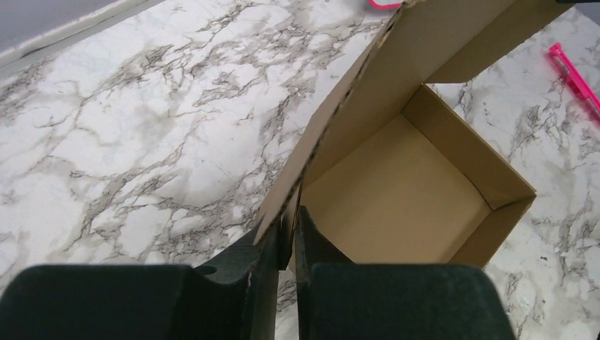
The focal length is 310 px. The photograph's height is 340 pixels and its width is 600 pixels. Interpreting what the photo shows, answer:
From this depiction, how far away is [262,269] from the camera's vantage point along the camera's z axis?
7.8cm

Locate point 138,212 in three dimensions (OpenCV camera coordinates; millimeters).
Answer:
(-174, 41, 323)

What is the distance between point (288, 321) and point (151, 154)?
23.7 centimetres

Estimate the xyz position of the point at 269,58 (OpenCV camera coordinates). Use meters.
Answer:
(-0.046, -0.161, 0.428)

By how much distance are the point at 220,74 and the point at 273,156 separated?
135mm

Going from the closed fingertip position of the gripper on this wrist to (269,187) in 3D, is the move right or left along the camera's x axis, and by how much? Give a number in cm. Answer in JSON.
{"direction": "left", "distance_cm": 3.1}

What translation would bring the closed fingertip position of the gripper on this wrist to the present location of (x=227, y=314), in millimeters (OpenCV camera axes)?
(-5, 5, -98)

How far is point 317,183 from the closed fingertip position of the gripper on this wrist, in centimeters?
21.1

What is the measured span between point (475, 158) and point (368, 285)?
1.271ft

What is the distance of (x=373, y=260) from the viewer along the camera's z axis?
342 millimetres

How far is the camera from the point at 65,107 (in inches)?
13.85

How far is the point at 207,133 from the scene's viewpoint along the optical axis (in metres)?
0.370

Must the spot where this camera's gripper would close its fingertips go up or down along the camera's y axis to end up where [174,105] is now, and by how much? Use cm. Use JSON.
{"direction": "up", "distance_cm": 10.3}

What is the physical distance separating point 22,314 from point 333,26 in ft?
1.670

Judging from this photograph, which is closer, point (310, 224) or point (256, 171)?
point (310, 224)

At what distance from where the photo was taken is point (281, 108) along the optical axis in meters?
0.401

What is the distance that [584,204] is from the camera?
1.406 ft

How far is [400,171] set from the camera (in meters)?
0.383

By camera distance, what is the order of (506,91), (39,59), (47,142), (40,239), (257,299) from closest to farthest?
(257,299), (40,239), (47,142), (39,59), (506,91)

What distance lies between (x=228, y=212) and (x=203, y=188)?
1.58 inches

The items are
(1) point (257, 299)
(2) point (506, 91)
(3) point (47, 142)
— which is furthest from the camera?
(2) point (506, 91)

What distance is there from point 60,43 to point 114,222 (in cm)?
25.1

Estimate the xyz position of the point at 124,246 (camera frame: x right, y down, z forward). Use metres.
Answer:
(-0.181, 0.074, 0.308)

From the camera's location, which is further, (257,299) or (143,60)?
(143,60)

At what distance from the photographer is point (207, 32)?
0.427 meters

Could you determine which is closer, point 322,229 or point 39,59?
point 322,229

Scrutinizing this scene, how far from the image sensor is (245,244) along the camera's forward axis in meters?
0.096
